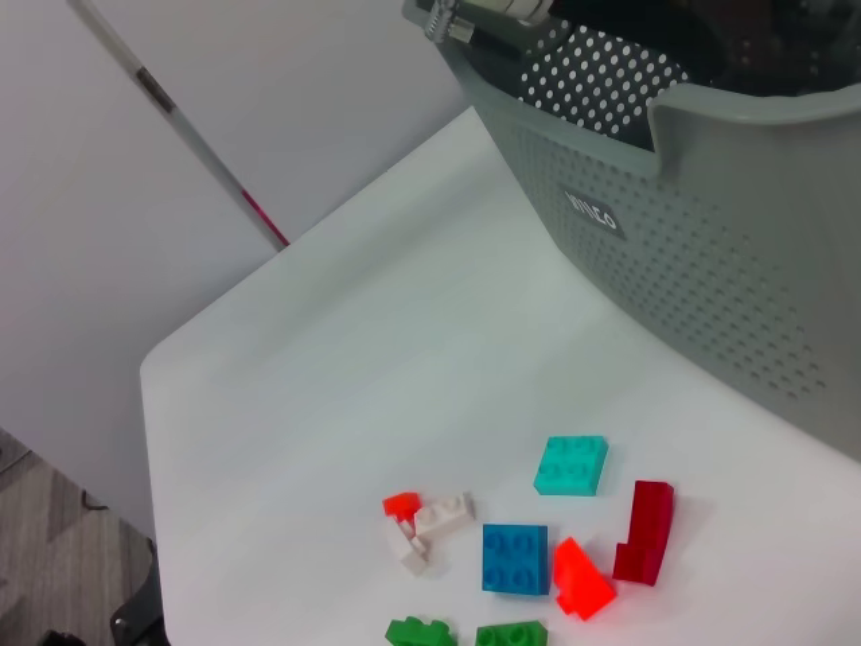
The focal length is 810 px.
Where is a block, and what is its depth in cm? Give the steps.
Location: (514, 557)
Edges: (515, 525), (515, 595)
Apparent size = 595 − 525 = 70 px
Physical size ≈ 3.2 cm
Distance from the camera = focal length × physical size ÷ apparent size = 810 × 3.2 ÷ 70 = 37.0 cm
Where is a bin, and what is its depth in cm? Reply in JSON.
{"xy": [727, 257], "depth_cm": 29.7}
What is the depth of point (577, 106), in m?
0.554
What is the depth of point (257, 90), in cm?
76.5
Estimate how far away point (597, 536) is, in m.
0.385
